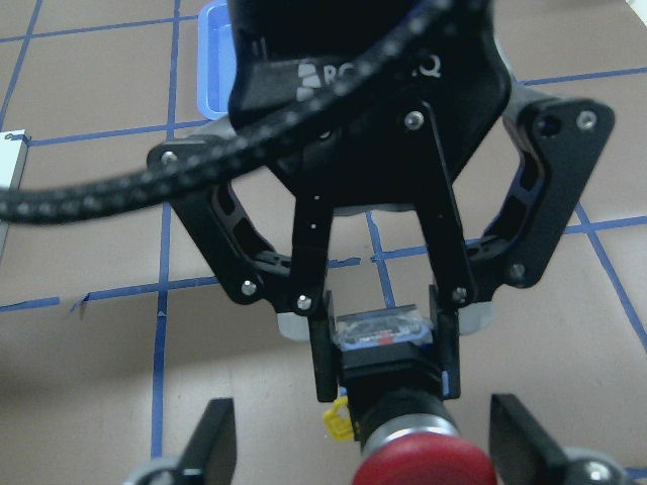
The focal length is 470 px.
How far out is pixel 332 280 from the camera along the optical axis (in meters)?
0.502

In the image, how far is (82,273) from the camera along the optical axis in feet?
1.699

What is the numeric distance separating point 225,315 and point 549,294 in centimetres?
33.6

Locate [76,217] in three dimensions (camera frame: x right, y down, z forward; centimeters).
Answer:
(-5.1, -0.4, 9.4)

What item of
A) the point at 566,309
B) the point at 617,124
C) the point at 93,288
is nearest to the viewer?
the point at 566,309

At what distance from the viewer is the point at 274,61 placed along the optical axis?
12.8cm

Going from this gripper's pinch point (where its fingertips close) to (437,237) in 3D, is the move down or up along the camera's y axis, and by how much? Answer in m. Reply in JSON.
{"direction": "up", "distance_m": 0.060}

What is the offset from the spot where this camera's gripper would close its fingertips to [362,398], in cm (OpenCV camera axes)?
(0.0, -0.8, -0.7)

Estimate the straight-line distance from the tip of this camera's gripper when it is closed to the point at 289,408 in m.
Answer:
0.296

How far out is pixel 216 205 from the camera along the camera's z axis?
0.153 metres

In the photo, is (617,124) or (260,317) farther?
(617,124)

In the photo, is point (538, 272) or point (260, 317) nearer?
point (538, 272)

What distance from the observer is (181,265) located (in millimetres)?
518

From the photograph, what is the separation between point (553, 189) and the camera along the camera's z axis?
0.140 metres

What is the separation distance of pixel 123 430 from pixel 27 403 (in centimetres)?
10.3

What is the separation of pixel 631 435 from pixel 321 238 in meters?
0.416

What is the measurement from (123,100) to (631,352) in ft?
2.261

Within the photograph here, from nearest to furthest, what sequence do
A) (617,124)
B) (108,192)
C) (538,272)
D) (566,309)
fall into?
(108,192) < (538,272) < (566,309) < (617,124)

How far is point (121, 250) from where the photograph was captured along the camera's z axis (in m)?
0.531

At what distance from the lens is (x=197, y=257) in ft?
1.711

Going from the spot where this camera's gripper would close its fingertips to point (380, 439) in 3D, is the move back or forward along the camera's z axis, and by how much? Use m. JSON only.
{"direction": "back", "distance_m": 0.033}

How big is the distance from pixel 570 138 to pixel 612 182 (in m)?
0.499

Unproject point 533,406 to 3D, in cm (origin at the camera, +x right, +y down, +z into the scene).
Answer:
(18.7, 15.4, 42.8)

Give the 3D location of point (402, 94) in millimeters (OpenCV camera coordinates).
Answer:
(21, -41, 131)

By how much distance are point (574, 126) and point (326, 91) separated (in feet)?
0.251

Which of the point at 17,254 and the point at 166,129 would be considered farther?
the point at 166,129

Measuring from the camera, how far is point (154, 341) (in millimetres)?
474
